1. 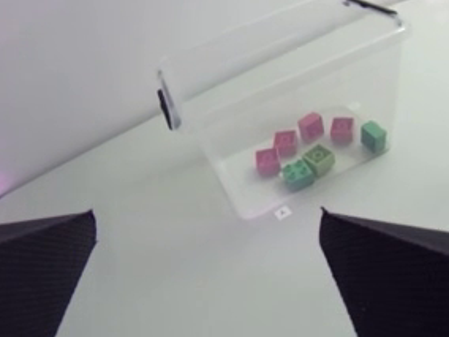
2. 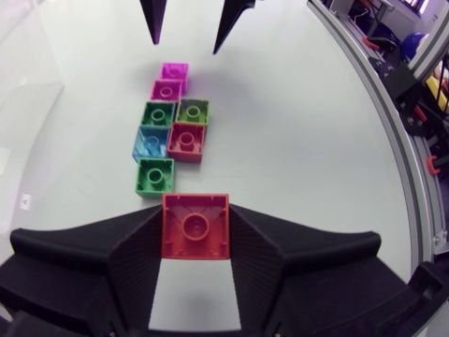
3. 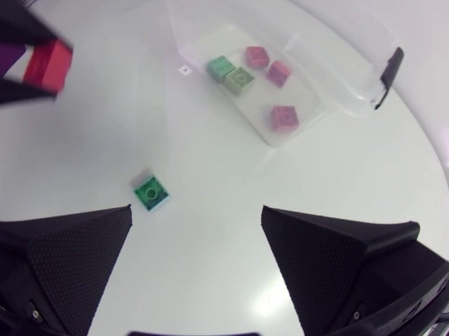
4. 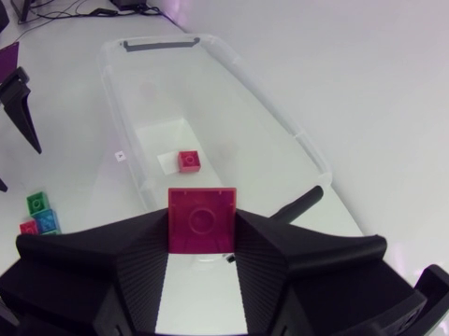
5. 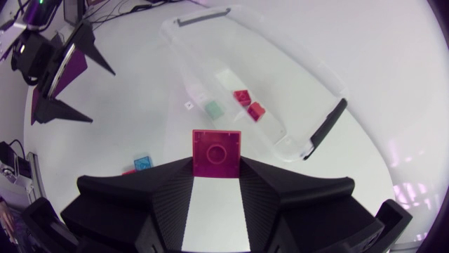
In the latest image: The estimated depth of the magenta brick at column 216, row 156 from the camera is 4.0 in.
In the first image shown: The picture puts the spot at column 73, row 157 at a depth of 27.7 in.
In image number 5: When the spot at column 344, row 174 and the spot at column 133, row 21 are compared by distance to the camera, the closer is the spot at column 344, row 174.
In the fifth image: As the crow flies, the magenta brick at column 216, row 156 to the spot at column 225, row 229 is 8.9 in.
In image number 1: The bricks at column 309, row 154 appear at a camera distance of 16.2 in.
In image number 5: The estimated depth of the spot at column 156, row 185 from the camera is 1.9 in.
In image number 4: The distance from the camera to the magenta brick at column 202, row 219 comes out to 3.8 in.
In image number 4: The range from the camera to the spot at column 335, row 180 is 18.8 in.
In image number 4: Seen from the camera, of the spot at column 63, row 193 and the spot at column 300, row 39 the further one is the spot at column 300, row 39.
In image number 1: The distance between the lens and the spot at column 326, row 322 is 12.6 in.
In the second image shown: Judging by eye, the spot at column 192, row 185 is 7.8 in from the camera.
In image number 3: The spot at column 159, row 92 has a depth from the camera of 11.3 in.
